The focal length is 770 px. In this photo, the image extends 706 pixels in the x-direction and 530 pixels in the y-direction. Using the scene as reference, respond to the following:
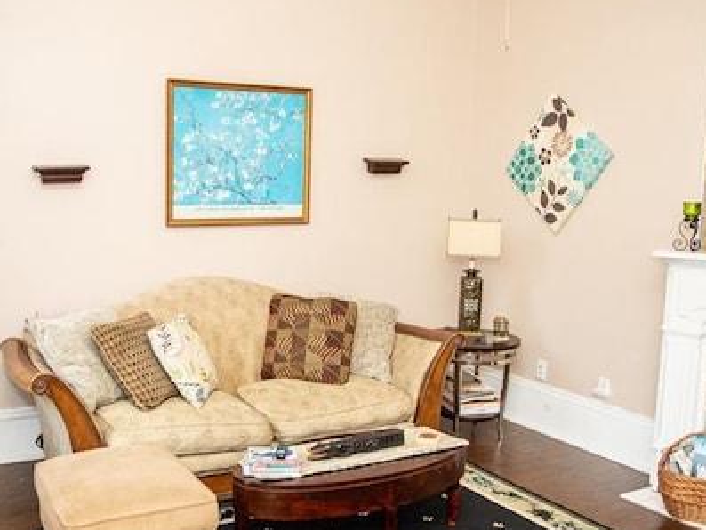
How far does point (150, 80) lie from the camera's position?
4268mm

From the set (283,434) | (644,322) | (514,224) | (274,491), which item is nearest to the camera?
(274,491)

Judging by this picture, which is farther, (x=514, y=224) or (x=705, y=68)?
(x=514, y=224)

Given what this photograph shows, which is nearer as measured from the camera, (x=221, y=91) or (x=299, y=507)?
(x=299, y=507)

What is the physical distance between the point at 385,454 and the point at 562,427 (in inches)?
76.9

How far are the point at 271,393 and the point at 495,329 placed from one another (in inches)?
64.3

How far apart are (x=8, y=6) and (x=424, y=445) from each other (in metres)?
2.99

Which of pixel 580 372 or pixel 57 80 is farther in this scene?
pixel 580 372

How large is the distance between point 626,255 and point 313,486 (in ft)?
8.07

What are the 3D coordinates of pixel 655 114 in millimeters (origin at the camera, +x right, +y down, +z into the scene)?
(1610, -804, 4323)

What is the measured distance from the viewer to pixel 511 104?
5.20 m

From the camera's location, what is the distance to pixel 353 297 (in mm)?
5076

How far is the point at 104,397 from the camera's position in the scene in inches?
139

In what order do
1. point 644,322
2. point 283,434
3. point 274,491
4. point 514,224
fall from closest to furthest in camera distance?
point 274,491, point 283,434, point 644,322, point 514,224

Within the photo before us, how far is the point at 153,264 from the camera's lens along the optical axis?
14.3 ft

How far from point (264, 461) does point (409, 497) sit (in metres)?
0.60

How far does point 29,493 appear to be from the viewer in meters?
3.62

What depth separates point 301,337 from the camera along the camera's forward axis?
4.21 meters

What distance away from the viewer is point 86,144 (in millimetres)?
4117

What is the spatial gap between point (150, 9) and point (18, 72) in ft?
2.65

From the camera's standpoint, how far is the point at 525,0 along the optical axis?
199 inches

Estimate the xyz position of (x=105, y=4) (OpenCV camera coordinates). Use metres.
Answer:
(-1.34, -1.41, 4.11)

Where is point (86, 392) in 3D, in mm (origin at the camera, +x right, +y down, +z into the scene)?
(-1222, 583, 3447)
